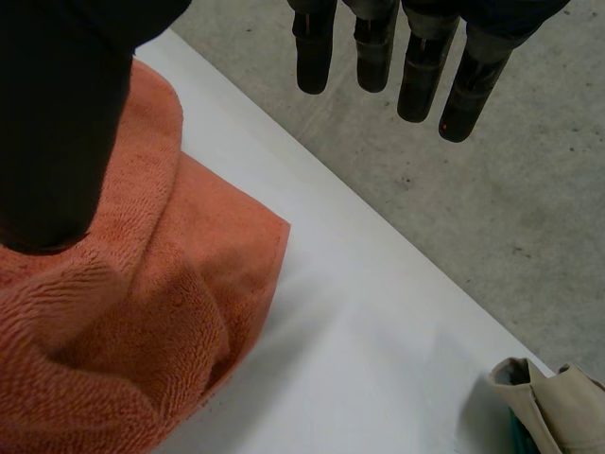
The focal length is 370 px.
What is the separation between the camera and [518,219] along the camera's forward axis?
57.5 centimetres

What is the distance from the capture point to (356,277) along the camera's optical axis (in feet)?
1.302

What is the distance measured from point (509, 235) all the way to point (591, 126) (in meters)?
0.186

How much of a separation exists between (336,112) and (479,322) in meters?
0.419

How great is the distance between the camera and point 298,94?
69.6 centimetres

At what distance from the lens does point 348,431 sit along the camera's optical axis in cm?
22.4

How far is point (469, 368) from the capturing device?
0.394 m

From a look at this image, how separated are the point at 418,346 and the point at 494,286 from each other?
12.49 inches

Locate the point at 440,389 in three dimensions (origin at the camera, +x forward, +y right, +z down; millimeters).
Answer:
(325, 125, 145)

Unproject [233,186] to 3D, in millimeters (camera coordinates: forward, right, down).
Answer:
(354, -62, -35)

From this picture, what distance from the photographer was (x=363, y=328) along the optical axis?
0.324 m

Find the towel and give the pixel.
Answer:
[112, 331]

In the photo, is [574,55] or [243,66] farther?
[243,66]

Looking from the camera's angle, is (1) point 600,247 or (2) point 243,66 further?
(2) point 243,66

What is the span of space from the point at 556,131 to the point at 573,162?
5.0cm

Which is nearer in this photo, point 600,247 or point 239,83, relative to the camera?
point 600,247

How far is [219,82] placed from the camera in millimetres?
684

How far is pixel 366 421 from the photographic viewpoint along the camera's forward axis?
0.786ft
